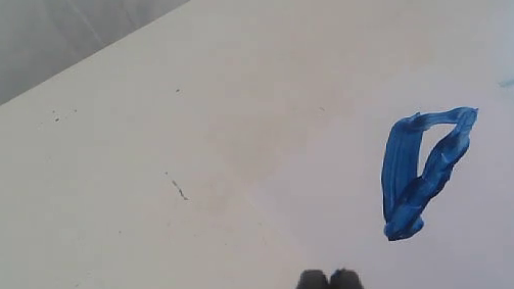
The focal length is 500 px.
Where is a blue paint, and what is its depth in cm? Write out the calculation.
Pixel: (408, 191)
Edges: (383, 161), (449, 179)
Size in pixels = √((449 - 383)² + (179 - 161)²) = 68 px
True size ≈ 5.5 cm
Depth = focal length · true size / size in pixels = 500 · 5.5 / 68 = 40.4 cm
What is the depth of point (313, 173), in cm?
42.6
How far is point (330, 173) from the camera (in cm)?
42.1
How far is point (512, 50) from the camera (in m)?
0.46
